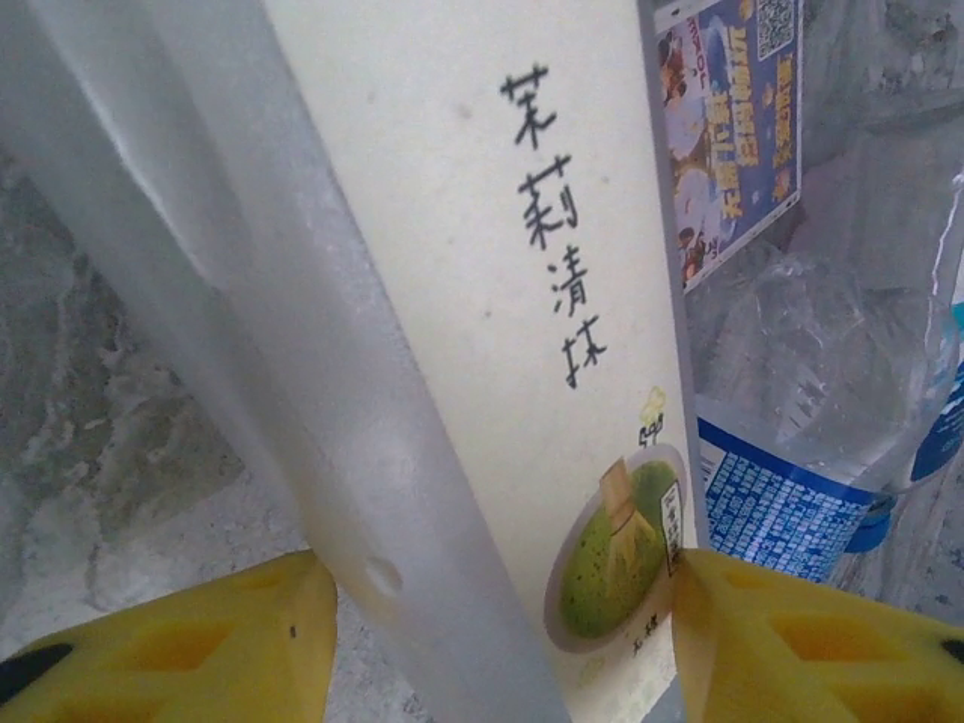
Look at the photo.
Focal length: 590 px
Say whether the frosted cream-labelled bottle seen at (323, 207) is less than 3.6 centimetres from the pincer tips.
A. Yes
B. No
B

